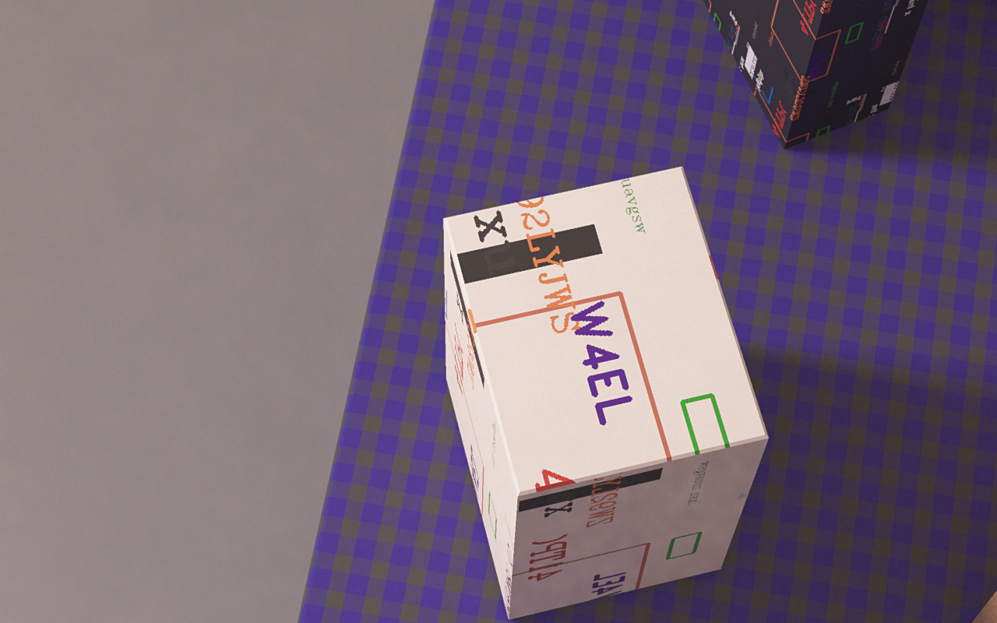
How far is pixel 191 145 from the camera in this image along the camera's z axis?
5.430 ft

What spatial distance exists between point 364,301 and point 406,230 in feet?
2.973

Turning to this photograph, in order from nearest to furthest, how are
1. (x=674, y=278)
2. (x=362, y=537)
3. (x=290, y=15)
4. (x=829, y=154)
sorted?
(x=674, y=278), (x=362, y=537), (x=829, y=154), (x=290, y=15)

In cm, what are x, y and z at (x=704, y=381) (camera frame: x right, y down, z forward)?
(5.2, 1.8, 56.1)

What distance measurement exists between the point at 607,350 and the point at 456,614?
0.126 metres

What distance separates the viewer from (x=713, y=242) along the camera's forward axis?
703 millimetres

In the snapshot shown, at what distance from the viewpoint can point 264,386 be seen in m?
1.579

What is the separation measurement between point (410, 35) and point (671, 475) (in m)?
1.165

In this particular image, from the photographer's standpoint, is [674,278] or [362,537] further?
[362,537]

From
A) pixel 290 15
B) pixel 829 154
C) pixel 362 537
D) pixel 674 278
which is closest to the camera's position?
pixel 674 278

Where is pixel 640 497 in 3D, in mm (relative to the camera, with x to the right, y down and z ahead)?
(37, 48, 574)

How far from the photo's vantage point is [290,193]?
5.382 ft

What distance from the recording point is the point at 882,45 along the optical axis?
67.5 cm

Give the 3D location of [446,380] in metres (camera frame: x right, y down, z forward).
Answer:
(-0.016, 0.021, 0.682)

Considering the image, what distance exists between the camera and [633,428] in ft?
1.822

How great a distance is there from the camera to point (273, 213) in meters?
1.633

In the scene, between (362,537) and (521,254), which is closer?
(521,254)

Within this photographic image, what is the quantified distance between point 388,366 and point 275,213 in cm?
96.2

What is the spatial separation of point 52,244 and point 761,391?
102.5 centimetres

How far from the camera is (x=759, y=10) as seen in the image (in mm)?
689

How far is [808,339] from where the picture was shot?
27.16 inches
